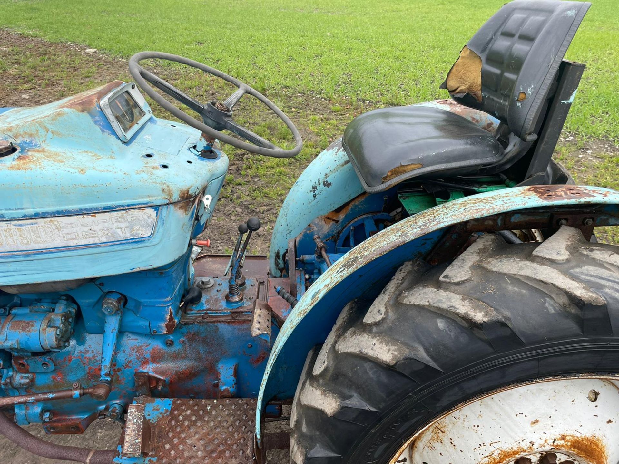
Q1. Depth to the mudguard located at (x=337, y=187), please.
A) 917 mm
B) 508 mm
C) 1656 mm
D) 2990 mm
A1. C)

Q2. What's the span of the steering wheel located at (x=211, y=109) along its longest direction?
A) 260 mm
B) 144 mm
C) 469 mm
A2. C)

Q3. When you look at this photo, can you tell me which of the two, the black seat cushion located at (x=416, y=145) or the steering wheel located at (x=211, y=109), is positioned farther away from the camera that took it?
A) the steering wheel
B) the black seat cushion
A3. A)

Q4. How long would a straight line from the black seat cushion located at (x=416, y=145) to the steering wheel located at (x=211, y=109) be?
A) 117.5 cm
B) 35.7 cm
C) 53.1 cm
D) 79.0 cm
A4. C)

